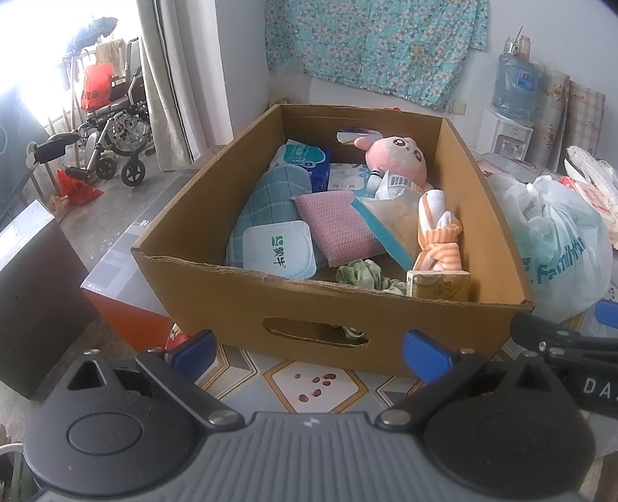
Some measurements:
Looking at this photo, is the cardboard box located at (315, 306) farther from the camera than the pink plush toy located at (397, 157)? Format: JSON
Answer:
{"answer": false}
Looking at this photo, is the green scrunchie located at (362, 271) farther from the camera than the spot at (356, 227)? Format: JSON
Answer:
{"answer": false}
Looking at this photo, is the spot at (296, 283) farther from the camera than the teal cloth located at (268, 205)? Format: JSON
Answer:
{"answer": false}
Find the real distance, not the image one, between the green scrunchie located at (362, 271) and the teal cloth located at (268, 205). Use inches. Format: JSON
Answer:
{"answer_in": 5.6}
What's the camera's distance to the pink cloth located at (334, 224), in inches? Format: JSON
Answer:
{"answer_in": 12.7}
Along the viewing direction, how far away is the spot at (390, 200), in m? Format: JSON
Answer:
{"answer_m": 0.332}
